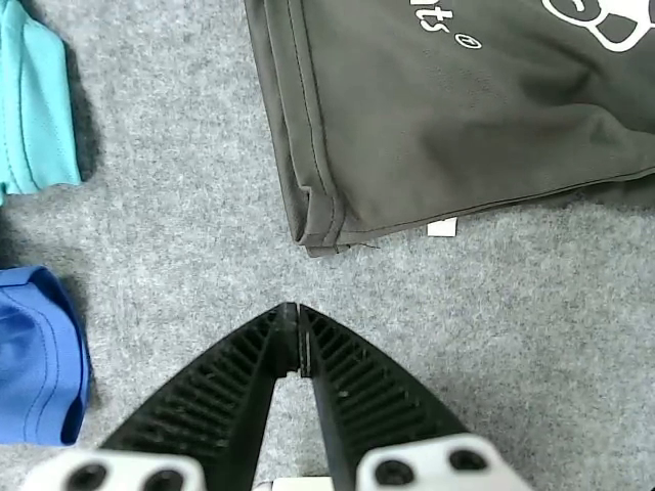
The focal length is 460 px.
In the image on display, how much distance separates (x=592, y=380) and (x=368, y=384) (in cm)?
19.0

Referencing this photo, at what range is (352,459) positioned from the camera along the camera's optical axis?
0.259ft

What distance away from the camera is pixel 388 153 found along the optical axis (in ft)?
0.723

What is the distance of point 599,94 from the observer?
0.213m

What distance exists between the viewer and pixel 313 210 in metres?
0.214

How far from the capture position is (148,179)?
225 millimetres

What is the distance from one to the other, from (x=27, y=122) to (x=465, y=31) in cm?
19.6

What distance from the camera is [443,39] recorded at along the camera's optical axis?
0.212 meters

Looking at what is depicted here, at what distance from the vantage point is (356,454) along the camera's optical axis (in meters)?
0.080

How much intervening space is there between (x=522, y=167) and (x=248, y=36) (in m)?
0.141

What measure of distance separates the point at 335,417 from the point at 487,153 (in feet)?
0.553

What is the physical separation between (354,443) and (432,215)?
0.508ft

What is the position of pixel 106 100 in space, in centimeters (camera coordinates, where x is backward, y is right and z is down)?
(-21.9, -9.8, -6.6)

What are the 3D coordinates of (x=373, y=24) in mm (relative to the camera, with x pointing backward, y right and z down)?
(-212, 26, -98)

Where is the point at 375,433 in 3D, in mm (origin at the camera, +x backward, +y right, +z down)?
(-85, 11, 35)

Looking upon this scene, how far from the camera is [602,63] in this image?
209 mm

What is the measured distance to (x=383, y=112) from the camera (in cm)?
21.7

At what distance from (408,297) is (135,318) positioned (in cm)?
13.7
